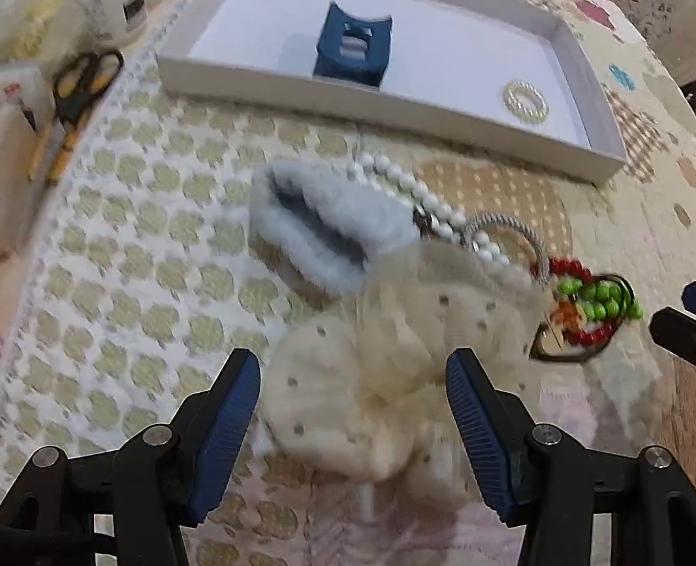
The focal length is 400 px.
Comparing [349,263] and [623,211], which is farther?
[623,211]

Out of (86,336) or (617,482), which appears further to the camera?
(86,336)

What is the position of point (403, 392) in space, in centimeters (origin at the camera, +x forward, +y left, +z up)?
(15.6, -2.2, -4.4)

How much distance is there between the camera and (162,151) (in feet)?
0.693

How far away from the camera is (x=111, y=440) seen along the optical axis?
15.4cm

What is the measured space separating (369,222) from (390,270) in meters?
0.024

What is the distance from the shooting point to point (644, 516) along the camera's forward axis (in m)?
0.050

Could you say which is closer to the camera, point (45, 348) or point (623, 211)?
point (45, 348)

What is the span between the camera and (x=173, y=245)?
19.6 centimetres

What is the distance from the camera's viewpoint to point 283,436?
0.145 metres

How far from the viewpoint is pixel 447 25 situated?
305mm

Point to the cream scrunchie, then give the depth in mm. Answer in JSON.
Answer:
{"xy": [387, 370], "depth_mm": 151}

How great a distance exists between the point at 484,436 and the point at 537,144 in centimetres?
21.7

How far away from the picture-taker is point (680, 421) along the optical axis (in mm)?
204

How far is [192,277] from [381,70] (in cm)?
16.9

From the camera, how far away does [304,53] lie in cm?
25.9

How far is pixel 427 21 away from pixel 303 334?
307 millimetres

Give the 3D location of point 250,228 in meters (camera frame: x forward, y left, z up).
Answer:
(0.206, 0.052, 0.028)
